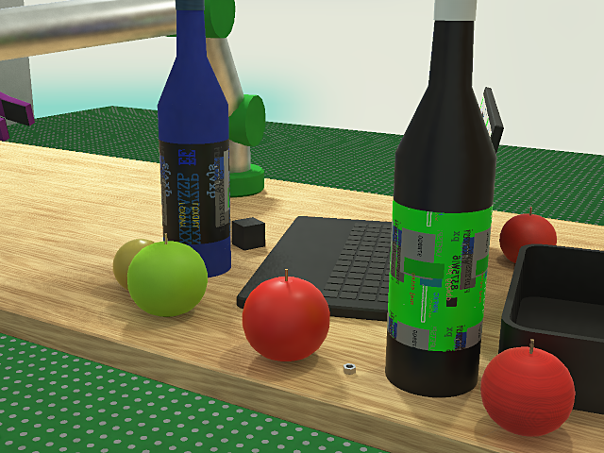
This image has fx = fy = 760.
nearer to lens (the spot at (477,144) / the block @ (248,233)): The spot at (477,144)
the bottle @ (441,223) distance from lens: 55.4 centimeters
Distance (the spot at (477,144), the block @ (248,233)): 43.4 centimeters
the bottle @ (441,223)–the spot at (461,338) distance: 9.5 centimeters
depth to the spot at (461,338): 58.3 centimeters
